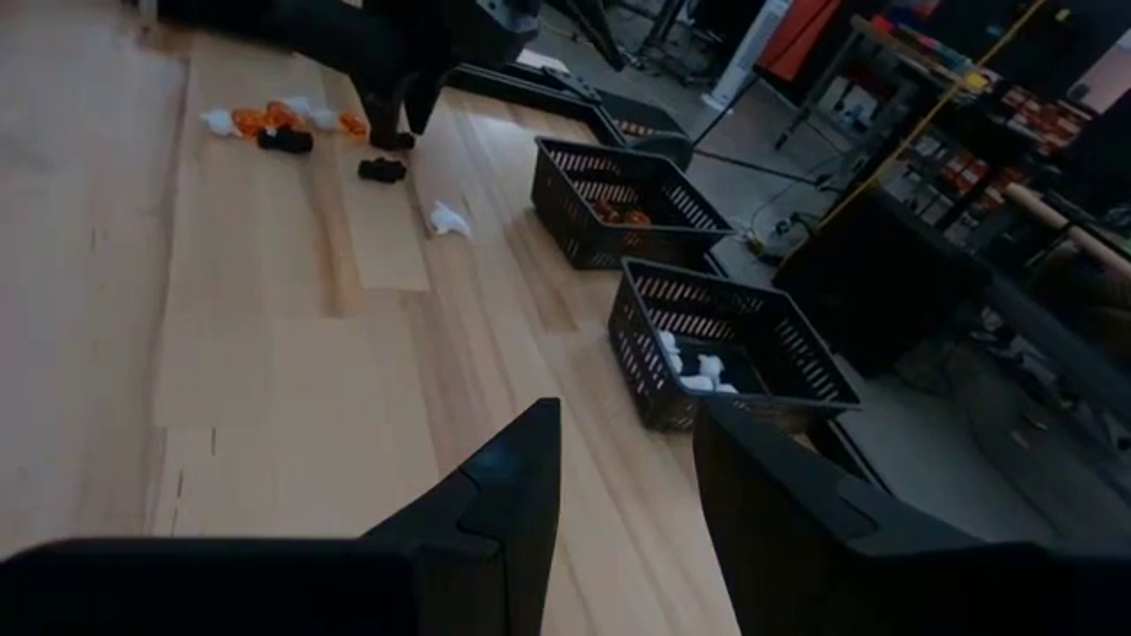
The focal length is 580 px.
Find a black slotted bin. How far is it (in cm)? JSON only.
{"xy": [732, 320], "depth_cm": 44.3}
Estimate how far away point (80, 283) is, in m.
0.26
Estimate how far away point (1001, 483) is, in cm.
217.3
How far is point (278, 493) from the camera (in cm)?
22.9
